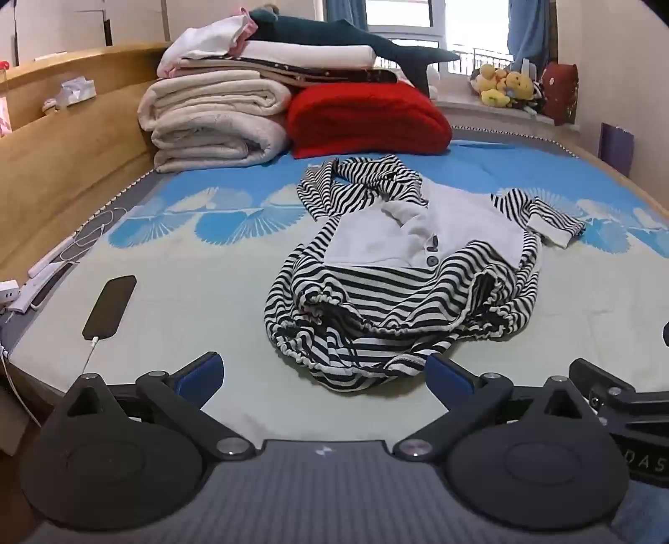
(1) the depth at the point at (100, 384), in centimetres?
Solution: 7.4
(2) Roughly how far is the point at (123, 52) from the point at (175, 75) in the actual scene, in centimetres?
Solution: 28.2
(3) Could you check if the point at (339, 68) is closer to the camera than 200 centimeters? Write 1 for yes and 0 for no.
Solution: 1
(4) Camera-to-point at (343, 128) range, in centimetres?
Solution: 99.6
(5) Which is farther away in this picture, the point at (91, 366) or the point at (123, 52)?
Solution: point at (123, 52)
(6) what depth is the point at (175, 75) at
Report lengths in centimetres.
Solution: 92.6
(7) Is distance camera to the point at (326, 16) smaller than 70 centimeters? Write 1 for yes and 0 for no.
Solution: 0
